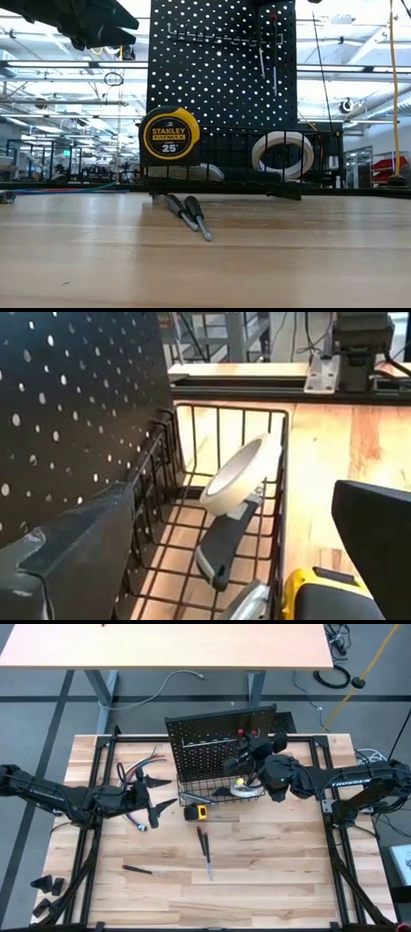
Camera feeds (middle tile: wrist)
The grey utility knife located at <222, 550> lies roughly 10 inches from the fingertips.
